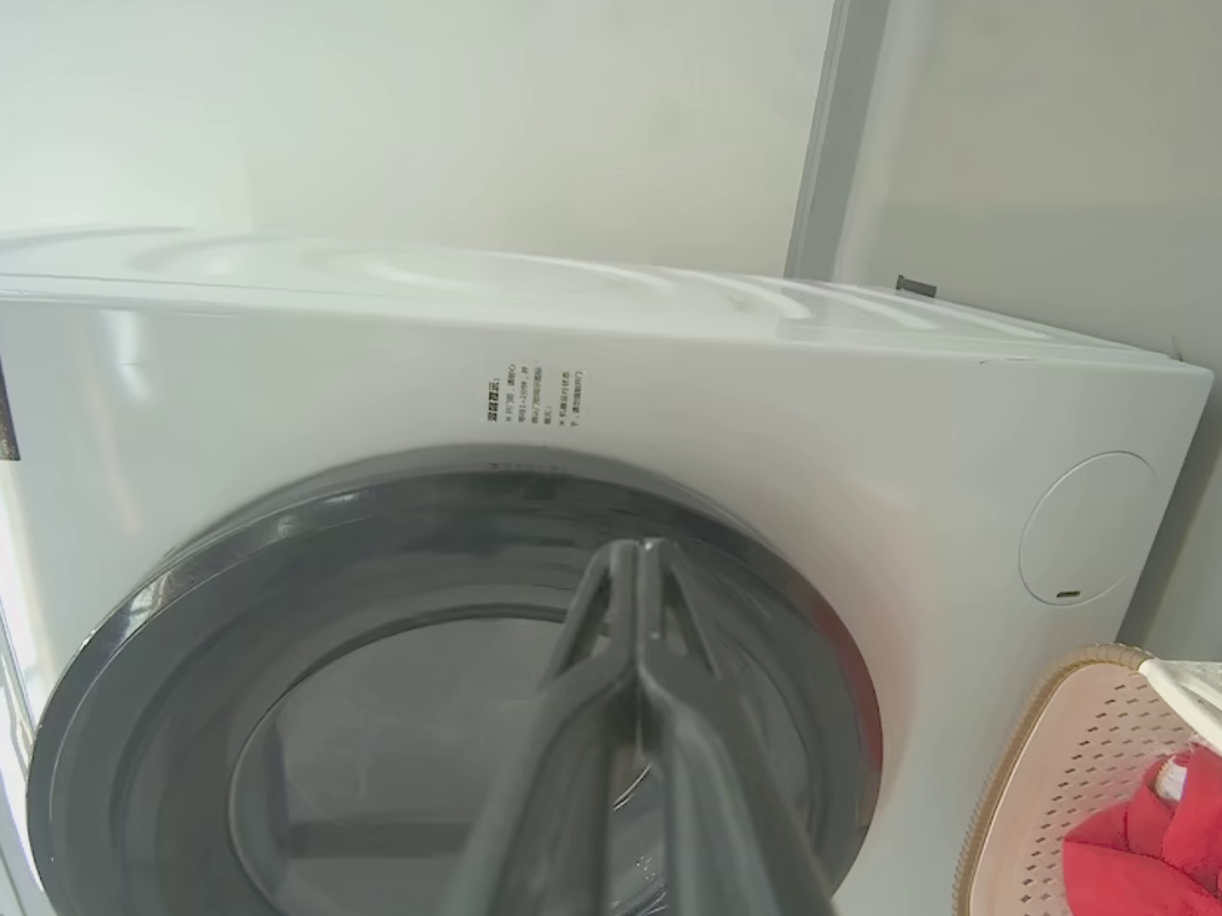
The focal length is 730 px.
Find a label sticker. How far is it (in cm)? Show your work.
Pixel: (532, 393)
Endpoints: (485, 390), (582, 398)
Size in the image = √((582 − 485)² + (398 − 390)²) = 97 px
True size ≈ 4.9 cm
Depth = focal length × true size / size in the image = 730 × 4.9 / 97 = 36.9 cm
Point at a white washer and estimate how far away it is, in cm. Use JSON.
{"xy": [237, 467], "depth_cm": 35.7}
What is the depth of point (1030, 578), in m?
0.48
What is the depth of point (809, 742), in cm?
45.6
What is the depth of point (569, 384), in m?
0.38
